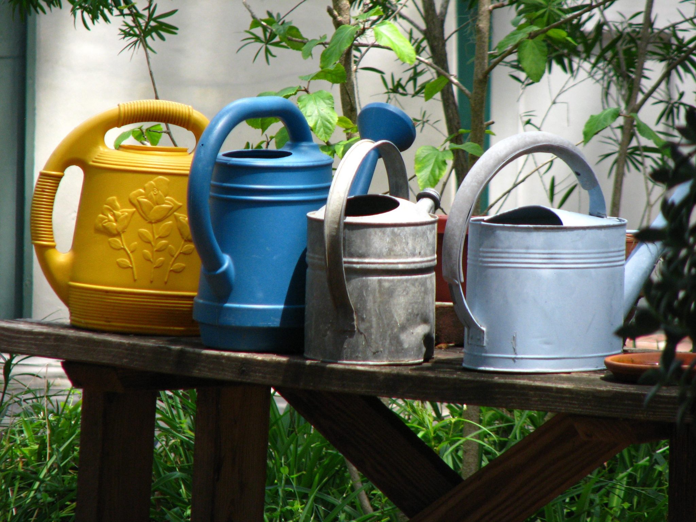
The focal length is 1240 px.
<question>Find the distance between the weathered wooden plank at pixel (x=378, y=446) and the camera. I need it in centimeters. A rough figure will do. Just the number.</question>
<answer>200</answer>
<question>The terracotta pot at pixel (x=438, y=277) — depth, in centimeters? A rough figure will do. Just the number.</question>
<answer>189</answer>
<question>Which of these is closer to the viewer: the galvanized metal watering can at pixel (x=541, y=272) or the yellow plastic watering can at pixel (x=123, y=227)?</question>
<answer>galvanized metal watering can</answer>
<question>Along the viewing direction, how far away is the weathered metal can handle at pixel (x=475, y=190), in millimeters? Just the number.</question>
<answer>1620</answer>
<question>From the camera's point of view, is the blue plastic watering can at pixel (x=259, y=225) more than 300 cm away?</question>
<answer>No.</answer>
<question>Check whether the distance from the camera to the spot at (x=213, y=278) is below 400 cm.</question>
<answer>Yes.</answer>
